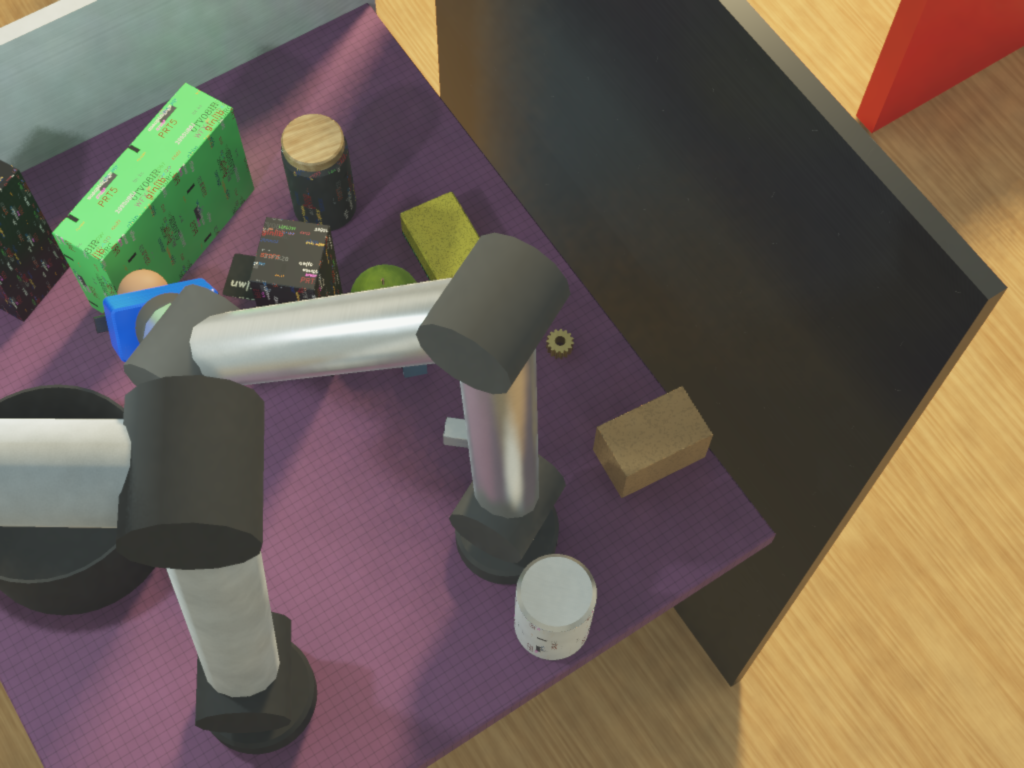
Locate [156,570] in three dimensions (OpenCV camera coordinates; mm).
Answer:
(-355, 186, 1406)

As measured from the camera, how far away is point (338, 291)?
1455 mm

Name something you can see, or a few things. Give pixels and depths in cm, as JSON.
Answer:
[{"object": "jar", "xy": [318, 171], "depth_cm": 147.1}, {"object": "sponge", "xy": [439, 235], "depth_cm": 153.2}]

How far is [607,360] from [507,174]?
49.9 cm

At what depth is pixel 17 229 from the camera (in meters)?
1.429

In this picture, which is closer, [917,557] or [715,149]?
[715,149]

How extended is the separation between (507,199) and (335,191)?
20.5cm

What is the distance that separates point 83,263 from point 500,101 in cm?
61.6

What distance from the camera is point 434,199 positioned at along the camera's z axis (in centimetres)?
155.1

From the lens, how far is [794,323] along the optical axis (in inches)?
54.99

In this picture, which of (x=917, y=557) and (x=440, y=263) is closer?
(x=440, y=263)

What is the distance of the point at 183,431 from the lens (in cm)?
80.6

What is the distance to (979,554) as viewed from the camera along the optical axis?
2.350 m

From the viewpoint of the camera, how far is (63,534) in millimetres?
1417

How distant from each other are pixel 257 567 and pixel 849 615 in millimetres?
1538

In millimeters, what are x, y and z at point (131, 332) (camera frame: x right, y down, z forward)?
(-340, -46, 1261)

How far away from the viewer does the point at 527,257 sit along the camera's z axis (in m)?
0.989

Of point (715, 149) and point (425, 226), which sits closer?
point (715, 149)
